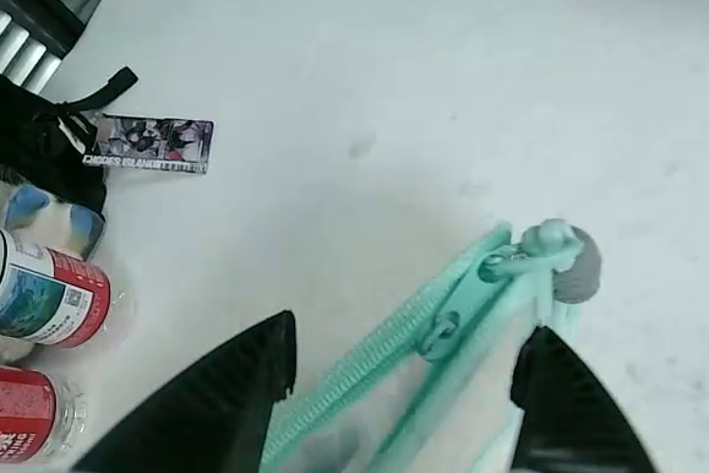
[request] Check whether the printed tag seen at [152, 142] measures more than 0.03 m from side to side.
[reply] yes
[request] how long is the printed tag seen at [152, 142]
Tell me briefly.
[reply] Lengthwise, the printed tag seen at [152, 142] comes in at around 0.104 m.
[request] How far is the black bag seen at [12, 128] from me, looking through this camera? Tell me briefly.
[reply] The z-distance from the camera to the black bag seen at [12, 128] is 0.436 m.
